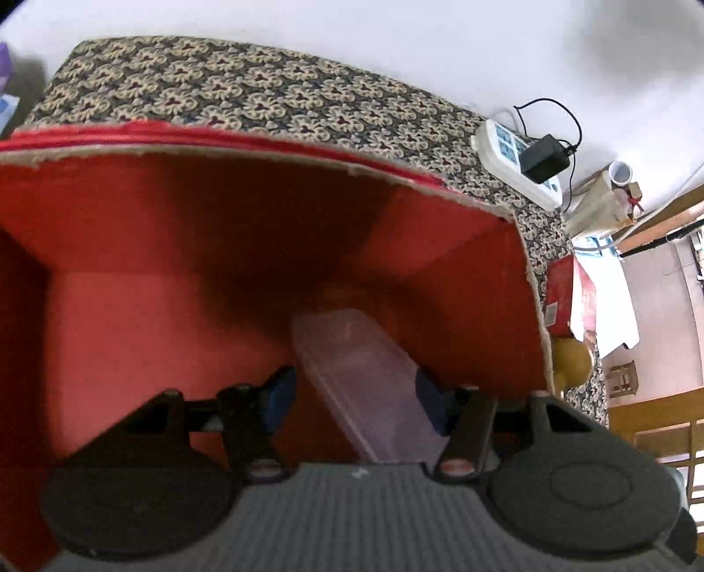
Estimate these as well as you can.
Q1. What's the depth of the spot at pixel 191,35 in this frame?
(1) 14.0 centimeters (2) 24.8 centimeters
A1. 2

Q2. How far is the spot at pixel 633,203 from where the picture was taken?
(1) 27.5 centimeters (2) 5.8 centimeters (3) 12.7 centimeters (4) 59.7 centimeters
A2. 4

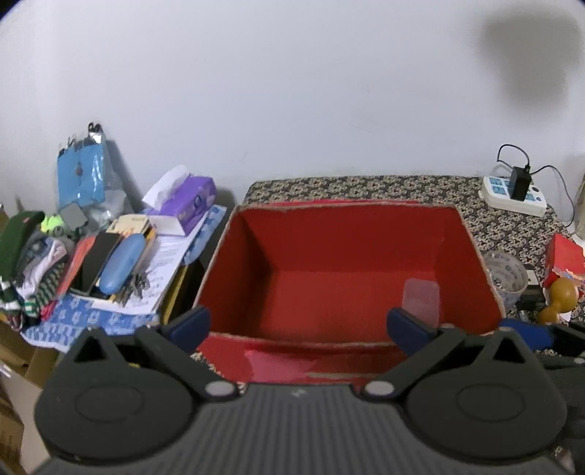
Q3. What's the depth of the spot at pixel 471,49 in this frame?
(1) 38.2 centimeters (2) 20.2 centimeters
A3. 1

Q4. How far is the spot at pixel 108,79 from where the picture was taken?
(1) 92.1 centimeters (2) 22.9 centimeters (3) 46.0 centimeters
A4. 3

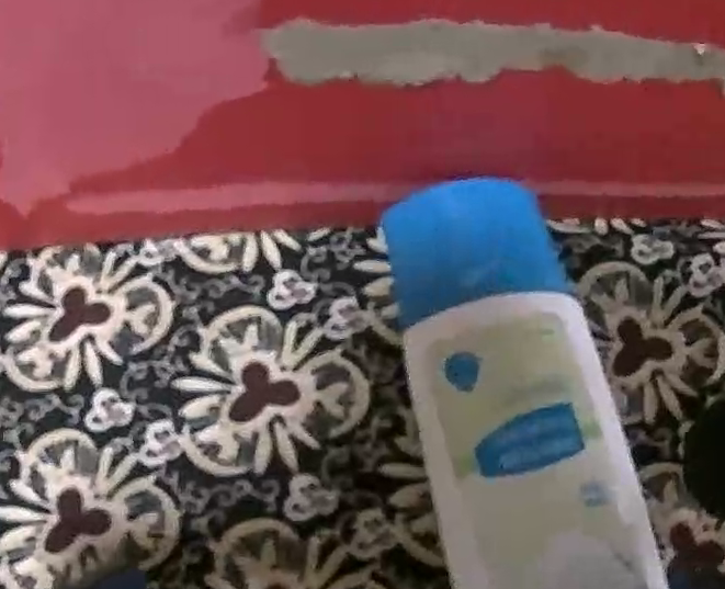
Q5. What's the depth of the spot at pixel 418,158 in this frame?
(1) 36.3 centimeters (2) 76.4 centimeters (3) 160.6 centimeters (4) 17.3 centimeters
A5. 4

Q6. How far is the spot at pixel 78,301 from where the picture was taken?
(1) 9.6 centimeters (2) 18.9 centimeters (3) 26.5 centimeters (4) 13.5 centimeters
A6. 2

